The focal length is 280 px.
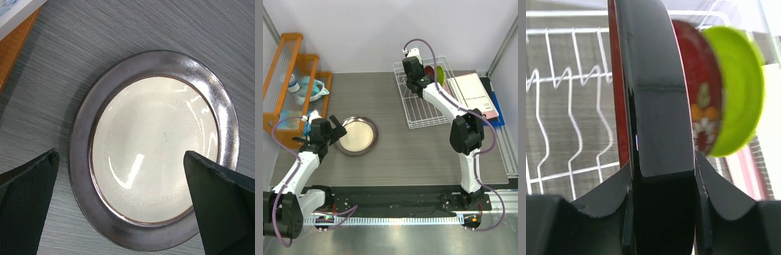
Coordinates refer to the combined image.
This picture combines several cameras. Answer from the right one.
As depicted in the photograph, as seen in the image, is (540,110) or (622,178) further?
(540,110)

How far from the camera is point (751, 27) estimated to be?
453 mm

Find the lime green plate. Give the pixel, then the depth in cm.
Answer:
[738, 90], 29.7 cm

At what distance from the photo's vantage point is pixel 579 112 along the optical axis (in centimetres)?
35.4

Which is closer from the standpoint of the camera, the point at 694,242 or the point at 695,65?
the point at 694,242

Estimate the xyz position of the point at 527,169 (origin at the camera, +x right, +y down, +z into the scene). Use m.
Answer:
(-0.139, 0.047, 0.325)

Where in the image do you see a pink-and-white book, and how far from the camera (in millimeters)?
[747, 172], 392 millimeters

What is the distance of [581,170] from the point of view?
0.340m

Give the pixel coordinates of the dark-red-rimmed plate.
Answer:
[649,80]

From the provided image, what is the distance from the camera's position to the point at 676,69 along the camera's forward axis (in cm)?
10.1

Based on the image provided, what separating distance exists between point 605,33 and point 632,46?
314 millimetres

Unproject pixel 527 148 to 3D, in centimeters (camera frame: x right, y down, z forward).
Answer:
(-14.1, 2.3, 33.0)

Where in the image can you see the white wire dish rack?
(538,108)

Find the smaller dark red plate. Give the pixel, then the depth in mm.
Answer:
(702,93), 223 mm

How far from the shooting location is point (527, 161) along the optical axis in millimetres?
327

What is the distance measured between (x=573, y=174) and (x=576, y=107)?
0.264 feet

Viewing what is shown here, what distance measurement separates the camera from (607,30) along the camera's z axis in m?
0.386

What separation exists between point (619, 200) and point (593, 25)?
34.7cm

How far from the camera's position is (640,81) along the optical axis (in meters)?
0.092

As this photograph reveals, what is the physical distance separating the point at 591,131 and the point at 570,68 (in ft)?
0.275

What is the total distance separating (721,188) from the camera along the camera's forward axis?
90 millimetres

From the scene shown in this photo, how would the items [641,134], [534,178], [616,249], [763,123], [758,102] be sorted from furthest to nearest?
[763,123] > [534,178] > [758,102] > [641,134] > [616,249]
